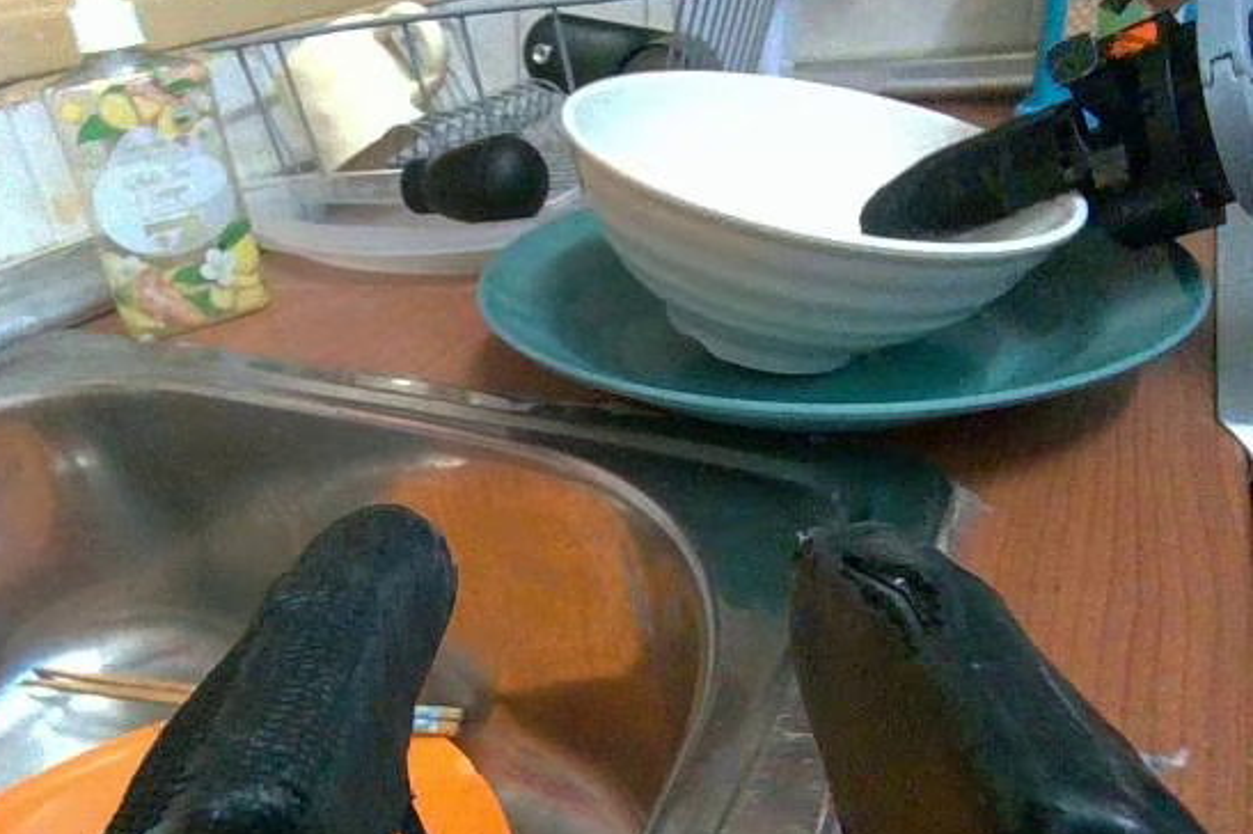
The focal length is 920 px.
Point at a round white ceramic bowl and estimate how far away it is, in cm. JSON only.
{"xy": [731, 182], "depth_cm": 36.0}
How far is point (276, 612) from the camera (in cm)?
7.7
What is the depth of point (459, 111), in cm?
57.8
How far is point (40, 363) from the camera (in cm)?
43.2
